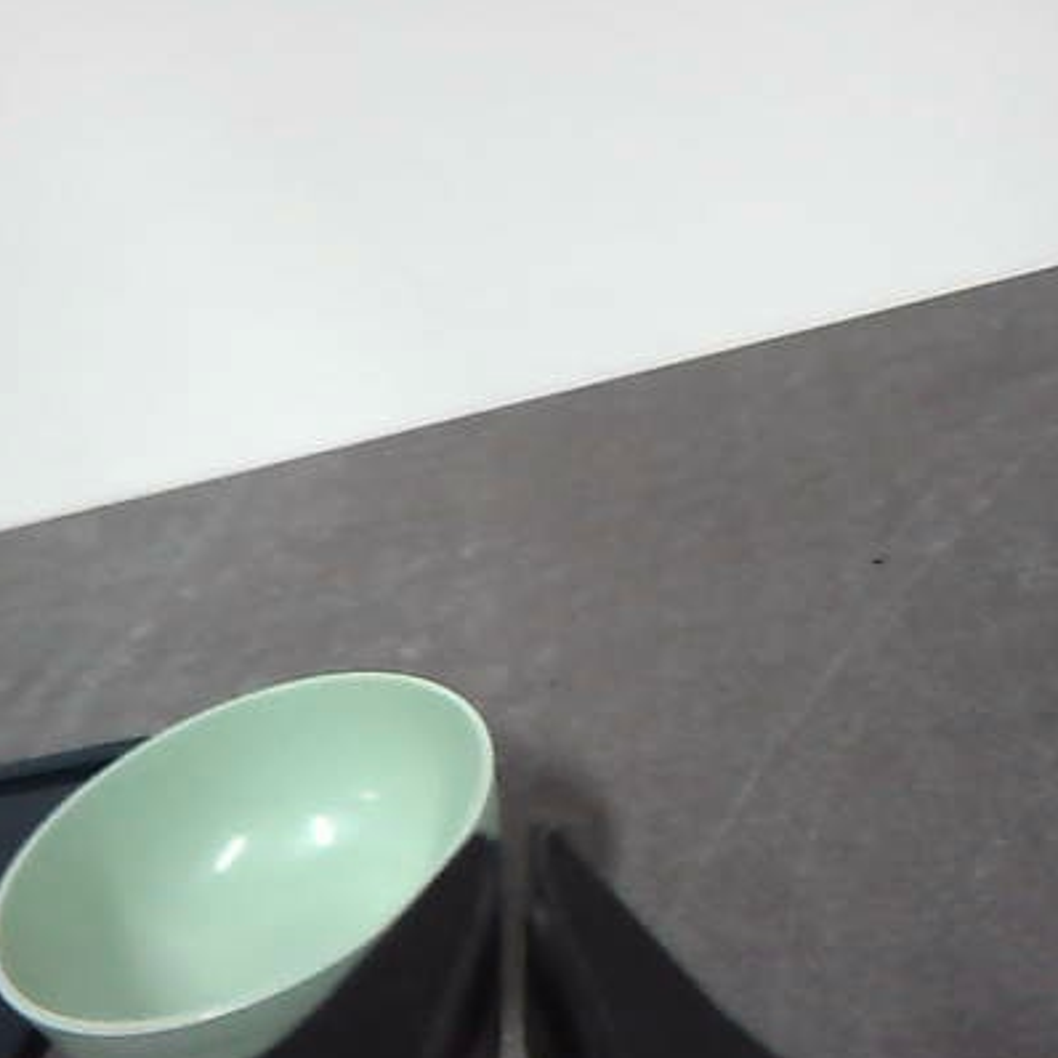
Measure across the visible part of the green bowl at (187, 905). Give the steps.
Physical span ≈ 13.7 cm
Edge pixels: (51, 1039), (420, 679)
Span in the image = √((420 − 51)² + (1039 − 679)²) = 516 px
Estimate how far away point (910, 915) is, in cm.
30.1
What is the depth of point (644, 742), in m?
0.394
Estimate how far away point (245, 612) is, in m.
0.571
